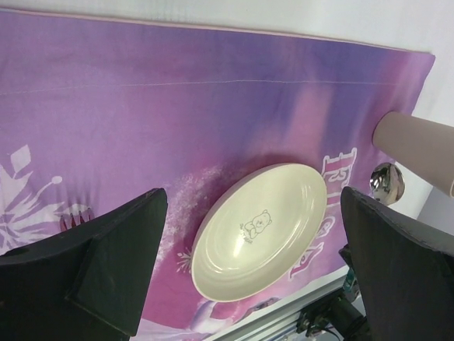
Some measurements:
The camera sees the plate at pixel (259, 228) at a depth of thirty-nine centimetres.
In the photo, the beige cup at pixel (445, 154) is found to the right of the gripper.
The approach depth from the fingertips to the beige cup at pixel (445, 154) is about sixteen centimetres.
